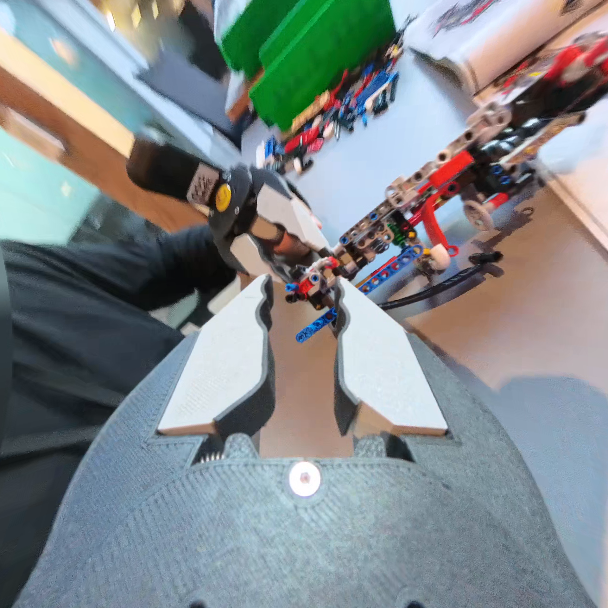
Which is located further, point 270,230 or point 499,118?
point 270,230

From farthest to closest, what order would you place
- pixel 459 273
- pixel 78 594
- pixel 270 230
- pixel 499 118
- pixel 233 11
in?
pixel 233 11
pixel 270 230
pixel 459 273
pixel 499 118
pixel 78 594

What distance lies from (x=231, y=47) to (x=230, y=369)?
904 millimetres

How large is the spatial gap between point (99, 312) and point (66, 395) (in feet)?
0.364

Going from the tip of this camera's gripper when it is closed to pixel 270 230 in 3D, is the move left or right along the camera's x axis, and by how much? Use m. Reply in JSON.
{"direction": "left", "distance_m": 0.035}

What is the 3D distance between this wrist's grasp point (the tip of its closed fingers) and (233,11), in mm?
881

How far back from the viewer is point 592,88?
0.437 ft

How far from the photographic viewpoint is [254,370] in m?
0.078

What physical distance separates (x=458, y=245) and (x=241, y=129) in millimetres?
1227

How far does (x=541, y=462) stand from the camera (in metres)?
0.138

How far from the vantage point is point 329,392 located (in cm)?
23.8

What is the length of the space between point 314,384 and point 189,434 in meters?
0.199

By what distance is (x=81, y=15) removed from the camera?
3389mm

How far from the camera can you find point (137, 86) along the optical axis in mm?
3626

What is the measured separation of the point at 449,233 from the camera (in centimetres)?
22.7

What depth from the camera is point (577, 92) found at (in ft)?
0.446

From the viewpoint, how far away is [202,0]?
11.408ft

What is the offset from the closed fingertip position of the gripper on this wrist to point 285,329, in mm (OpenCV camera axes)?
(-23, 46, 160)

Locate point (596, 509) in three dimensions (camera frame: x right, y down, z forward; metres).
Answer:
(0.138, 0.097, 0.121)

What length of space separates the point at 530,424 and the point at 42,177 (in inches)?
155.75

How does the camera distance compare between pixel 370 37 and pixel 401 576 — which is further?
pixel 370 37

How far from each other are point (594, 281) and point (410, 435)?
0.182 metres

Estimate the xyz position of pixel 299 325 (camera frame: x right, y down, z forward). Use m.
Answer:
(-0.005, 0.026, 0.300)

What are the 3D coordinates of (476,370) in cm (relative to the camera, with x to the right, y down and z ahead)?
(11.7, 4.6, 17.4)

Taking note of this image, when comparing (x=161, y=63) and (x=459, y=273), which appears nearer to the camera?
(x=459, y=273)

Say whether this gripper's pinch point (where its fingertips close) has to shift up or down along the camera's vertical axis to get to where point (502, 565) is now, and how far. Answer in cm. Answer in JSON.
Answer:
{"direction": "down", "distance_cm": 5.5}

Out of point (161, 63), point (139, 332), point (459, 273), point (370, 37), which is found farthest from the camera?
point (161, 63)
